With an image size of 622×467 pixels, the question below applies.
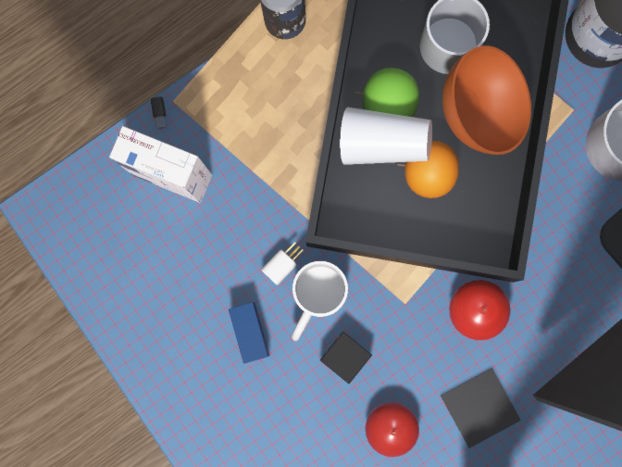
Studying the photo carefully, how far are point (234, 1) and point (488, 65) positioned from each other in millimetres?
1068

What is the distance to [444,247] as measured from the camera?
4.574 feet

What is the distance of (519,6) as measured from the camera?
141.7 cm

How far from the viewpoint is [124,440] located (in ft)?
7.335

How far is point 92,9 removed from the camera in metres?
2.308

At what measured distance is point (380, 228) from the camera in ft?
4.584

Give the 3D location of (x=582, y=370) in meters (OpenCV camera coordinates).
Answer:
(0.282, 0.142, 1.169)

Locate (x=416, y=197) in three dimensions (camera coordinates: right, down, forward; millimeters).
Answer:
(131, -44, 1400)

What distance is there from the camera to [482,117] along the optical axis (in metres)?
1.356

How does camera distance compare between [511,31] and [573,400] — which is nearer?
[573,400]

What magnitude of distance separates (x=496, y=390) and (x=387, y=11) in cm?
49.3

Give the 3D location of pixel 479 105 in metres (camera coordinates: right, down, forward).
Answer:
(0.204, -0.155, 1.356)

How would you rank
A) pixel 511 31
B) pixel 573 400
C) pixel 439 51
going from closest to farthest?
pixel 573 400
pixel 439 51
pixel 511 31

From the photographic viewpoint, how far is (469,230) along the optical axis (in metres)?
1.395

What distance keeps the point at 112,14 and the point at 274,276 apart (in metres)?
1.126

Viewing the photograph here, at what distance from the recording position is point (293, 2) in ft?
4.227

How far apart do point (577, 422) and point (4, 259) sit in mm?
1314

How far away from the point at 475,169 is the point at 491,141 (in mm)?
69

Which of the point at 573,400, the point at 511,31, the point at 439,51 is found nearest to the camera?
the point at 573,400

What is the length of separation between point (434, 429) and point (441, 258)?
0.220m

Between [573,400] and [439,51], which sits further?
[439,51]

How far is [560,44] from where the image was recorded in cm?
134.0
